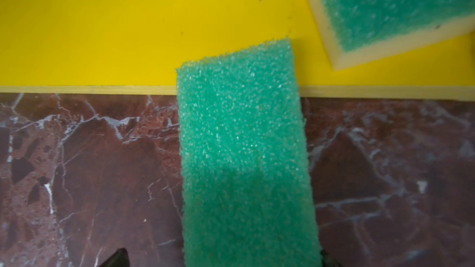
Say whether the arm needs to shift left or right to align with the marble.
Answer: That's left.
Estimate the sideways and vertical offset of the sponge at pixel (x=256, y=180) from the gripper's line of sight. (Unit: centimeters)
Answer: The offset is 1.8 cm right and 3.6 cm up.
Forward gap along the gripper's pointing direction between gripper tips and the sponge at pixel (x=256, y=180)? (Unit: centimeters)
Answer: Around 1.3 cm forward.
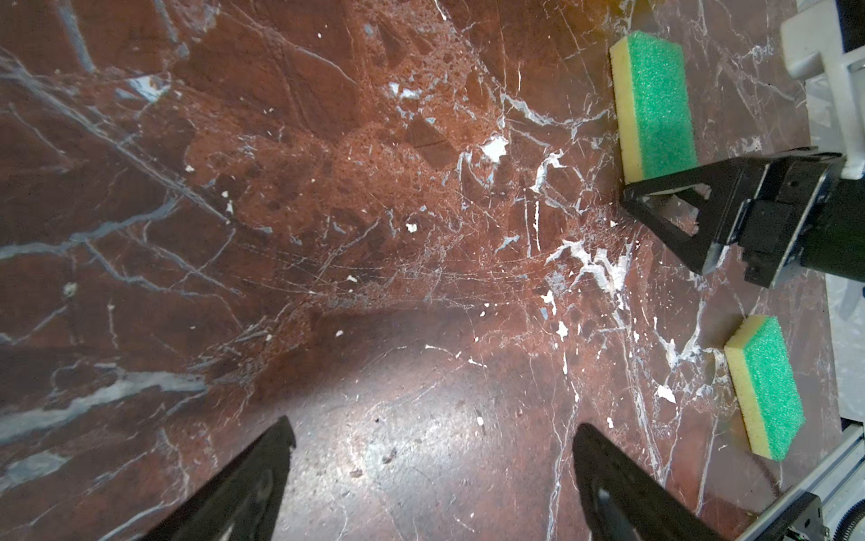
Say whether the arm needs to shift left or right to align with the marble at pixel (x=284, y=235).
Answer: That's left.
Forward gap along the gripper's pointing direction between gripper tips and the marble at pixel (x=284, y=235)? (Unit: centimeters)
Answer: Around 7.1 cm forward.
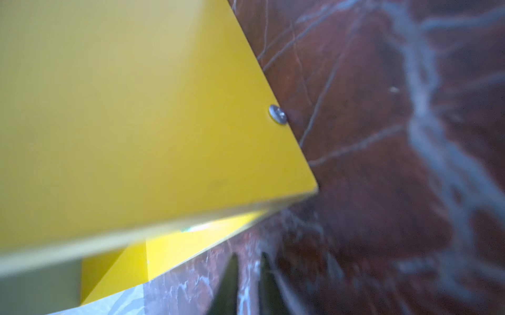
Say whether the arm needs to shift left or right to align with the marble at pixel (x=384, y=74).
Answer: That's right.
